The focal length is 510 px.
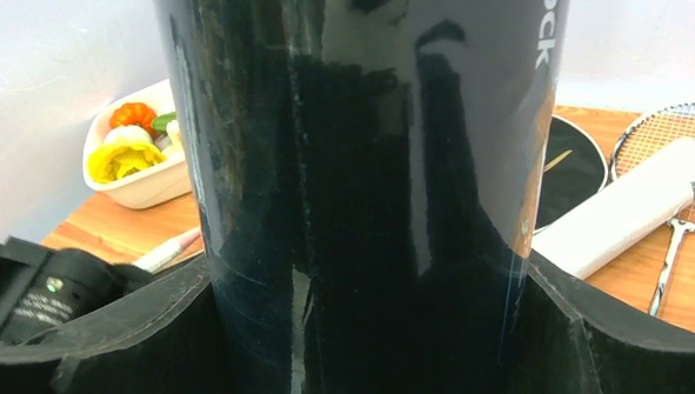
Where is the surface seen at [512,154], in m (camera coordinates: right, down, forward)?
(0.023, -0.006, 0.070)

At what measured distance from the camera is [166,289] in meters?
0.099

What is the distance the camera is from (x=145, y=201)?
2.624ft

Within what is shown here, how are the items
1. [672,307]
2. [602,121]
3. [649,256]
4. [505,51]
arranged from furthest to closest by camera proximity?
[602,121]
[649,256]
[672,307]
[505,51]

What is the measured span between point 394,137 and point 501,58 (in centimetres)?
1.7

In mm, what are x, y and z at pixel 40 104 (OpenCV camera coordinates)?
(-503, -153, 843)

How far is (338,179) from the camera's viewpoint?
0.065 meters

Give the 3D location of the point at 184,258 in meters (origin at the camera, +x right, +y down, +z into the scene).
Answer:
(-0.220, 0.082, 0.696)

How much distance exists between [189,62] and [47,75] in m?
0.926

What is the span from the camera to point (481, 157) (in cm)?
6.7

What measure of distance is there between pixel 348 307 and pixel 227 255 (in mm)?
22

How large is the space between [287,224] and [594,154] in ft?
2.103

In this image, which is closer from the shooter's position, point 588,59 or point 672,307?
point 672,307

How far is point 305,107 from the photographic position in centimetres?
6.1

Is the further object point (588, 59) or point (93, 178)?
point (93, 178)

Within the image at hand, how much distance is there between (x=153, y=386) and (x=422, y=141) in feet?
0.179

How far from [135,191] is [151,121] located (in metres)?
0.203

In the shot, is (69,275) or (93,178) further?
(93,178)

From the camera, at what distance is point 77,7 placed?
0.856 m

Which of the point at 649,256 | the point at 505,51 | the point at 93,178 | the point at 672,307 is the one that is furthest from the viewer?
the point at 93,178

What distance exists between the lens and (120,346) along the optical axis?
0.069 meters

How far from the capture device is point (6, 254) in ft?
0.996

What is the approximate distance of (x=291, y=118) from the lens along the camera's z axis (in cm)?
6.2
